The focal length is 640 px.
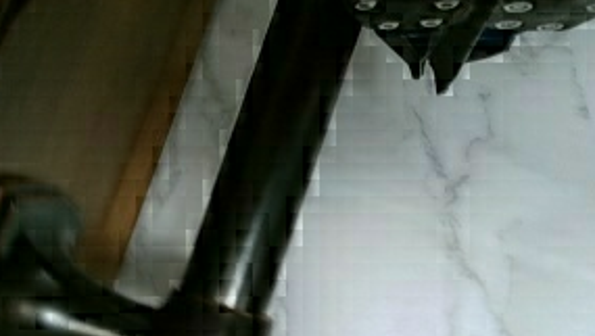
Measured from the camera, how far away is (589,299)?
21.2 centimetres

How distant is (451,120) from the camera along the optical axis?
0.223 m

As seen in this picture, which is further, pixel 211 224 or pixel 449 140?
pixel 449 140

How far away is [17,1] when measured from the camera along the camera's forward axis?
11.1 centimetres

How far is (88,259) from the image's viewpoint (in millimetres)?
189

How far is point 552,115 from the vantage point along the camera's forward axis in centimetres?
22.3

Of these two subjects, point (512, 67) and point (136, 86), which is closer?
point (136, 86)

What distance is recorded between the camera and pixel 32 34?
120mm

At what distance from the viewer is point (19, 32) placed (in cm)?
11.5

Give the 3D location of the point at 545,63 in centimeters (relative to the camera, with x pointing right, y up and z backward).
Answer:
(8.7, 3.6, -22.6)

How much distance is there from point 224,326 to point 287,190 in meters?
0.032

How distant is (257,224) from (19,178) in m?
0.049

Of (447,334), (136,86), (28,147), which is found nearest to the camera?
(28,147)

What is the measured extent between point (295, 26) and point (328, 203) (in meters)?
0.085

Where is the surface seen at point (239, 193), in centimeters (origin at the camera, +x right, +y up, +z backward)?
(-1.3, -0.5, -14.0)

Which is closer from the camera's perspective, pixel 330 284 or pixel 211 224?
pixel 211 224

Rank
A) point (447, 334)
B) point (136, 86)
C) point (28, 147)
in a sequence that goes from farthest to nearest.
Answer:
point (447, 334) → point (136, 86) → point (28, 147)

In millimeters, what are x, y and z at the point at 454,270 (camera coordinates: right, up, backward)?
(52, -34, -214)

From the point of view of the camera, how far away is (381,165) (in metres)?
0.220

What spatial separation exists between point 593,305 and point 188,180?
0.141 metres

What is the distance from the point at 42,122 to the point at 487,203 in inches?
5.69

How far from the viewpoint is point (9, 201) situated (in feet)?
0.412

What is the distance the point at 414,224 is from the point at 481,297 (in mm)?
32
